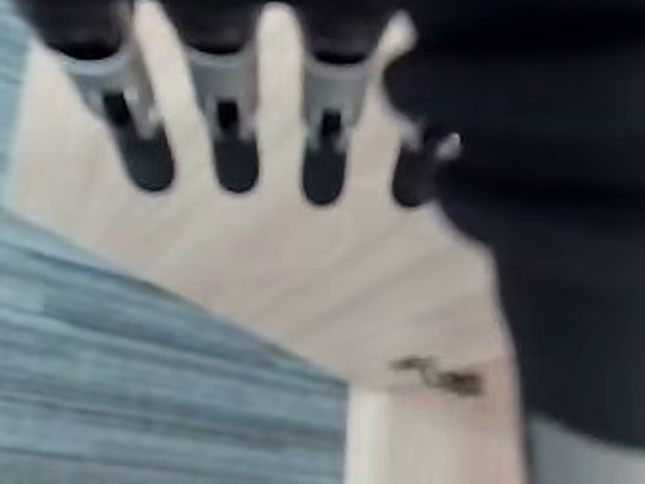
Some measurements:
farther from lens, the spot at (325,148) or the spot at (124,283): spot at (124,283)
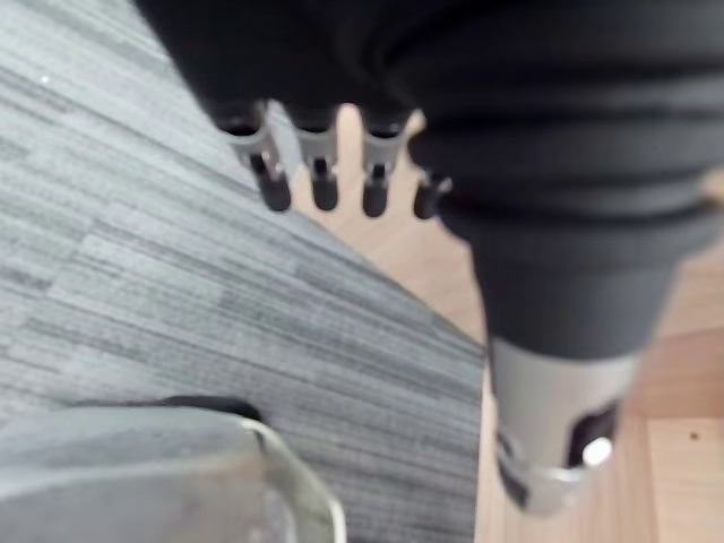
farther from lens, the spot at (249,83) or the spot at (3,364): spot at (3,364)
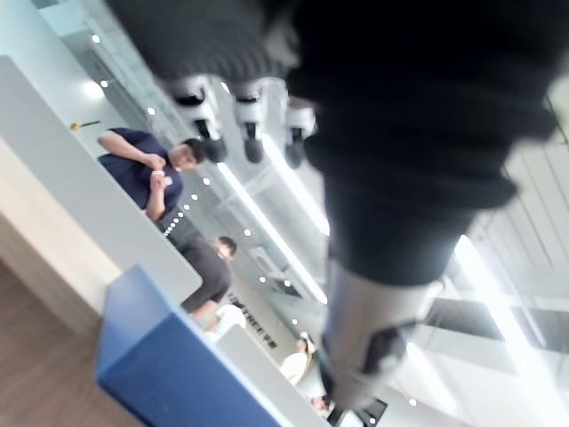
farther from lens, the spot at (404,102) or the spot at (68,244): spot at (68,244)
